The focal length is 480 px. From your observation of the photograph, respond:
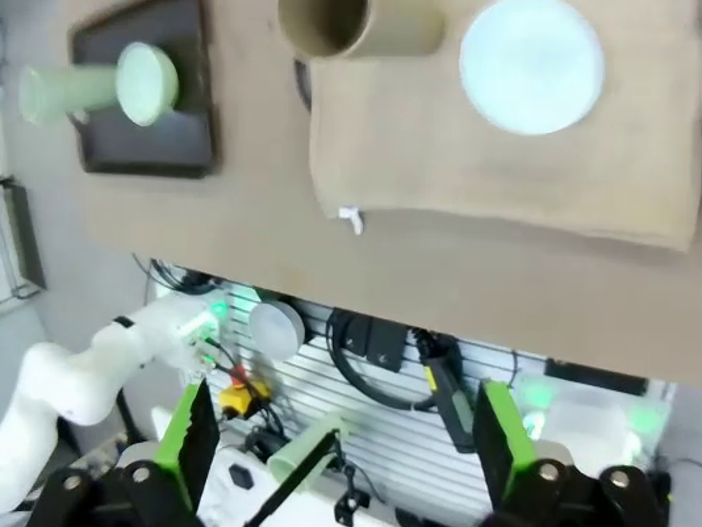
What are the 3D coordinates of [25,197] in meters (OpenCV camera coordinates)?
(-2.660, -0.534, 3.249)

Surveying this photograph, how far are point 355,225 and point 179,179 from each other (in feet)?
1.050

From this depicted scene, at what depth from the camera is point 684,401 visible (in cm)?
121.0

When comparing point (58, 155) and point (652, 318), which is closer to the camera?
point (652, 318)

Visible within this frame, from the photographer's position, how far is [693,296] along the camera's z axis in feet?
1.235

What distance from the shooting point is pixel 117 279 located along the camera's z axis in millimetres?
2731

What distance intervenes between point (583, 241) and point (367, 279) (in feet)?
0.843

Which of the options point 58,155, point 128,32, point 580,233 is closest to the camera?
point 580,233

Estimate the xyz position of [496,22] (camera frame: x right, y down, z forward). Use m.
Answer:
(0.120, -0.196, 0.344)

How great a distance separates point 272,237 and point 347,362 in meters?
0.306

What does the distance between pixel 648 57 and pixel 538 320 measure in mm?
284

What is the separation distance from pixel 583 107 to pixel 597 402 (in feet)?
1.478

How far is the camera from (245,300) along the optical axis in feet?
3.054

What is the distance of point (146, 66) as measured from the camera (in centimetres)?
58.0

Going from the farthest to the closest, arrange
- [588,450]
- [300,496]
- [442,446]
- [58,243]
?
[58,243] → [300,496] → [442,446] → [588,450]

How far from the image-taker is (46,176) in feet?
9.511

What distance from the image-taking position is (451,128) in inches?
17.54

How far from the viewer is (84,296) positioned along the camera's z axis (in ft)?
10.205

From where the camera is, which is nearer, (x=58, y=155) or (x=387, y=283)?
(x=387, y=283)

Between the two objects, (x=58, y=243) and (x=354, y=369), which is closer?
(x=354, y=369)

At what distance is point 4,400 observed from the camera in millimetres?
3533

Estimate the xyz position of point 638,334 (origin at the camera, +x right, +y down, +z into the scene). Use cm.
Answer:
(29.1, 7.2, 42.0)

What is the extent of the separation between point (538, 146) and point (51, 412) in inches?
33.91
